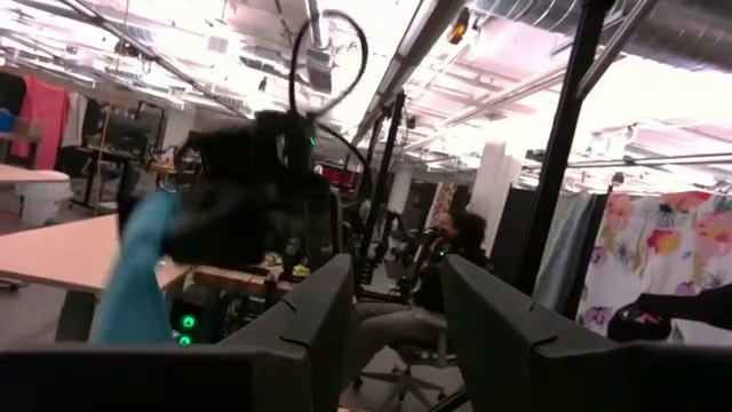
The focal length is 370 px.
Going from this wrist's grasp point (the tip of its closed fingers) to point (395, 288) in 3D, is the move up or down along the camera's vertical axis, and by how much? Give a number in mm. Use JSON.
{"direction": "down", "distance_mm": 429}

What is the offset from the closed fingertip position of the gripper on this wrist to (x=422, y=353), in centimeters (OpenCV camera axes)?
(29.1, 78.1, 194.8)

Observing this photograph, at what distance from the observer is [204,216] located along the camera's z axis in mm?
250

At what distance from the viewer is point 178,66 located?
5.158 metres

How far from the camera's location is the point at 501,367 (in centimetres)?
7.0

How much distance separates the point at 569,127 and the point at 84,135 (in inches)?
227.01

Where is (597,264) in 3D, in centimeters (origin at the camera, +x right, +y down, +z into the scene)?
(161.7, 39.2, 259.3)

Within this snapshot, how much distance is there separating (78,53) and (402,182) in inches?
182.96

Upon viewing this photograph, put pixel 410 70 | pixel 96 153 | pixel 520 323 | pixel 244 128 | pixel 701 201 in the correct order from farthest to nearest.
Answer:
pixel 96 153, pixel 410 70, pixel 701 201, pixel 244 128, pixel 520 323

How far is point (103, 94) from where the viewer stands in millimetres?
4889

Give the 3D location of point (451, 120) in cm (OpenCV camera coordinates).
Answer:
(123.0, -131.8, 550.9)

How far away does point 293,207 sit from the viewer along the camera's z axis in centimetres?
28.9

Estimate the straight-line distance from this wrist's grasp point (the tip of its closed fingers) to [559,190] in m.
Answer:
0.741

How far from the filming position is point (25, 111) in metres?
4.050

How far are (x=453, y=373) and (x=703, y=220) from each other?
1.924m

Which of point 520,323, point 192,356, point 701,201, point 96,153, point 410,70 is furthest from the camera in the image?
point 96,153

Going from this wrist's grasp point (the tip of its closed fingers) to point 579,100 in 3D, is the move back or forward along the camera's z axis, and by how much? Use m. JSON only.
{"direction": "forward", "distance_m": 0.623}

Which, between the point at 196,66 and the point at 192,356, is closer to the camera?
the point at 192,356

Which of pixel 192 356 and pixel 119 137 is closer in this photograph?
pixel 192 356

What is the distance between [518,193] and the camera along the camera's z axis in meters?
3.907

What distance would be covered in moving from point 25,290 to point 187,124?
10.027 feet

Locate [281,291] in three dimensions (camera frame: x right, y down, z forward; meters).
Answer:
(-0.408, 0.386, 1.746)

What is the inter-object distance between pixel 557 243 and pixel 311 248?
3.339 meters

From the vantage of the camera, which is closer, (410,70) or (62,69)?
(410,70)

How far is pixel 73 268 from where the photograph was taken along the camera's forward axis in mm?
1387

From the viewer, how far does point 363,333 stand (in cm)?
193.7

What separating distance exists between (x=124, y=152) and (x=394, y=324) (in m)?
4.650
